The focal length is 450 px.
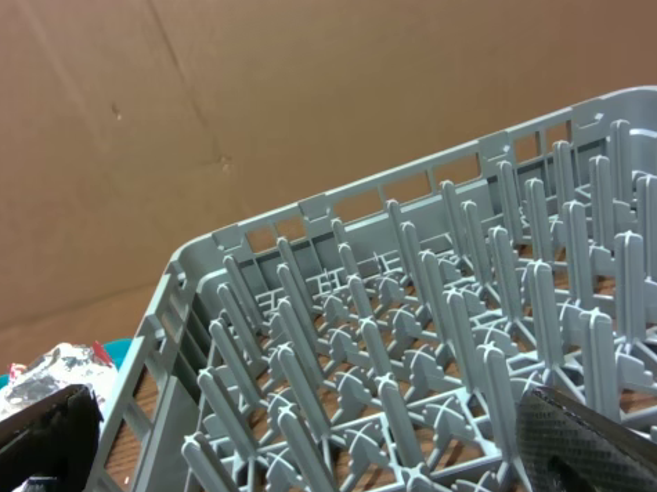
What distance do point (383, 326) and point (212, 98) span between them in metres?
0.36

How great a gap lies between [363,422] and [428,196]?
9.57 inches

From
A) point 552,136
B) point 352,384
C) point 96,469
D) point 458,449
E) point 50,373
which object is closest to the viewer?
point 96,469

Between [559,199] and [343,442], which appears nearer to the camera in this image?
[343,442]

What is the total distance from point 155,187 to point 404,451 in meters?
0.48

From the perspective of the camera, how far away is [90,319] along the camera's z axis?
683 mm

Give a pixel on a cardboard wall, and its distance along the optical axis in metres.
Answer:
(145, 137), 0.569 metres

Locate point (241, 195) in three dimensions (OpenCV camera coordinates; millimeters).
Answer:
(-118, -68, 604)

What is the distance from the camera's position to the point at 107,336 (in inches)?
27.39

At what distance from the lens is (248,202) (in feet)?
2.00

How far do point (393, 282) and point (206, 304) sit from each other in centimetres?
18.7

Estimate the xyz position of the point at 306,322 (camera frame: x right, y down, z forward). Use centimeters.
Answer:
(-2.0, 6.7, 39.3)

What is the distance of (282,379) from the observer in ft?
1.22

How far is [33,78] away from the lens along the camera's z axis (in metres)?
0.54

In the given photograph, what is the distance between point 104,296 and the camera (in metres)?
0.67

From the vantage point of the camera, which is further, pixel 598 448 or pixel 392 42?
pixel 392 42

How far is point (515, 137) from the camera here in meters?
0.44

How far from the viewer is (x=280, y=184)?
599 mm
